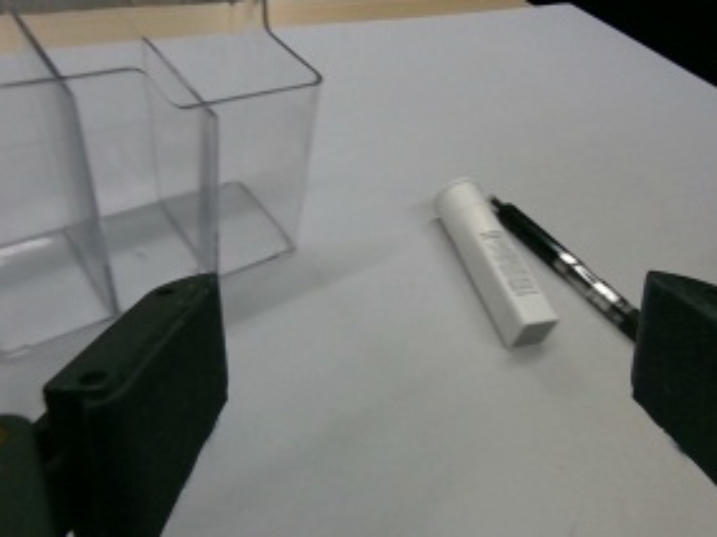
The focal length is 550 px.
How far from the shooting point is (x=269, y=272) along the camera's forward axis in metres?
0.246

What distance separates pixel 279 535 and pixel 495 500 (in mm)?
74

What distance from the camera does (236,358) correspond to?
0.212 metres

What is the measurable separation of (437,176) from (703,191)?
0.200m

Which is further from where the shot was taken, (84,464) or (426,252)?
(426,252)

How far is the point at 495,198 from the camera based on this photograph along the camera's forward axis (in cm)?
30.7

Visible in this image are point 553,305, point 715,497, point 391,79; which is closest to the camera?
point 715,497

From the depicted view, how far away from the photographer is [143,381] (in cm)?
7.0

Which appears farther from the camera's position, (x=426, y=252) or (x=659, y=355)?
(x=426, y=252)

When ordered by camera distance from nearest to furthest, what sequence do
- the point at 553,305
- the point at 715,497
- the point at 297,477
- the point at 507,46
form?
1. the point at 297,477
2. the point at 715,497
3. the point at 553,305
4. the point at 507,46

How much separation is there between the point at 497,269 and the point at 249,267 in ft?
0.360

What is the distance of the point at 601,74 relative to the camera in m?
0.479

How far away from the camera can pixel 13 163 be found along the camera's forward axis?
0.506 feet

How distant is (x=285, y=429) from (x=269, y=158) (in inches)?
3.90

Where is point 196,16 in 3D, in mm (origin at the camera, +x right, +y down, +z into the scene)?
(-61, -96, 211)

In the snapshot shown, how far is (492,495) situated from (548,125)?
28.9 cm

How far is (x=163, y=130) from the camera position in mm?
177

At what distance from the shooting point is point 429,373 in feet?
0.730

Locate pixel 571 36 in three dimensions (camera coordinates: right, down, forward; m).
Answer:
(0.213, -0.231, 0.534)

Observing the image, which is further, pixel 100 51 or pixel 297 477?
pixel 100 51

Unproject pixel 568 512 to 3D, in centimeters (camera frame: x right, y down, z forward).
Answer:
(7.5, 8.7, 19.1)

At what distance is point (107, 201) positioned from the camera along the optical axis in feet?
0.591

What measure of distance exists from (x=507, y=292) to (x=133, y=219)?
0.150 m
